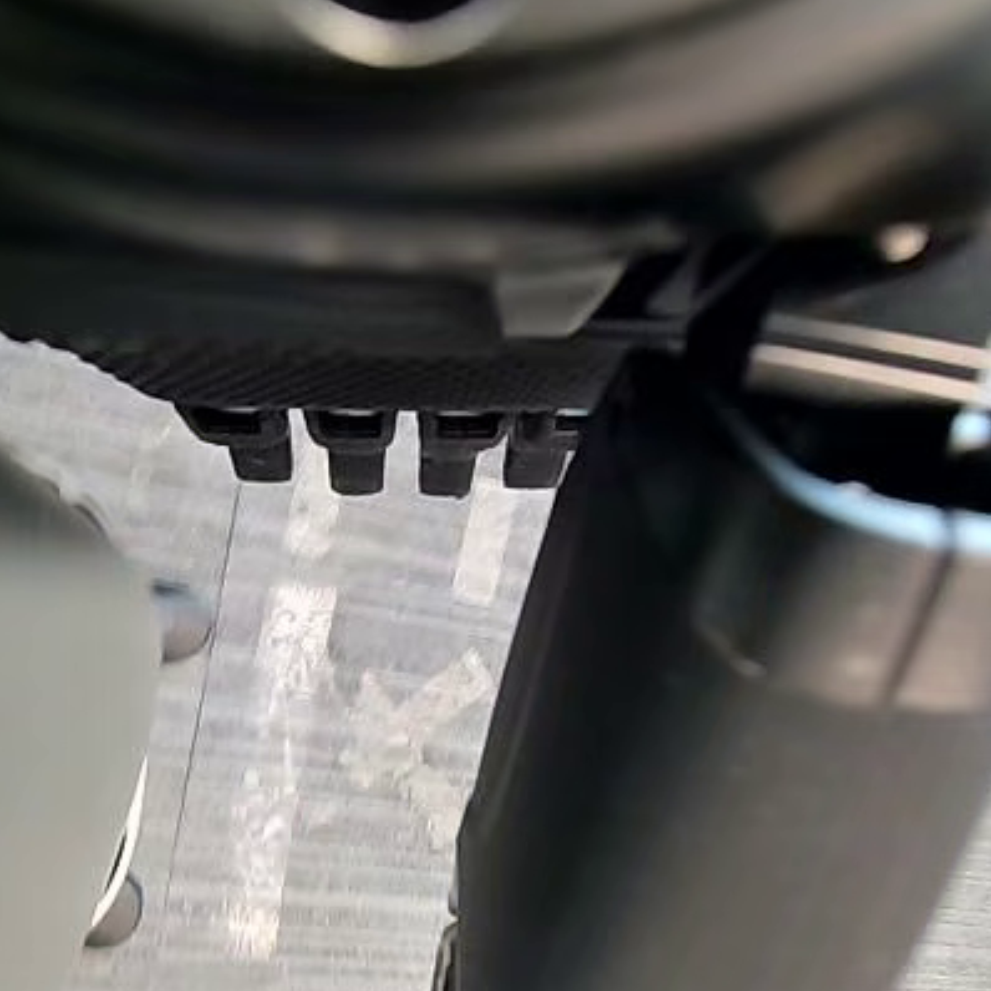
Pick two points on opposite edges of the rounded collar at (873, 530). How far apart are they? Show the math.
Physical size ≈ 1.9 cm
Endpoints: (856, 706), (886, 406)
Size in the image = sqrt((886 - 856)^2 + (706 - 406)^2) = 301 px
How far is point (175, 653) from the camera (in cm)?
59.3
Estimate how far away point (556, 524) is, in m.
0.065
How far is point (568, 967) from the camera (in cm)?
6.1
